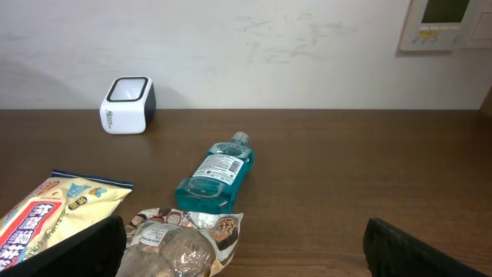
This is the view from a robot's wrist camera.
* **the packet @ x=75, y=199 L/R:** left
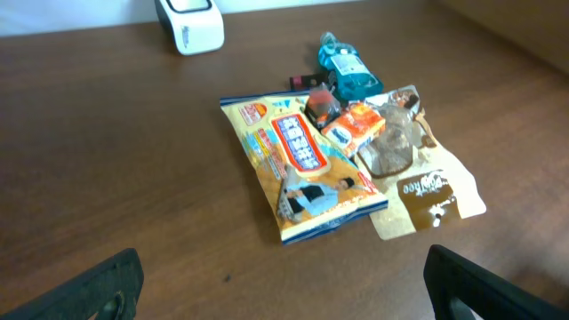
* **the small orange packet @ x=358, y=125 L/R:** right
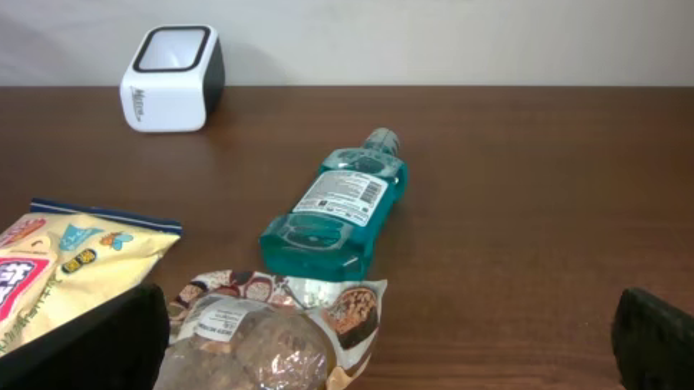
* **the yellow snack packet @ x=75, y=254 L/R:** left
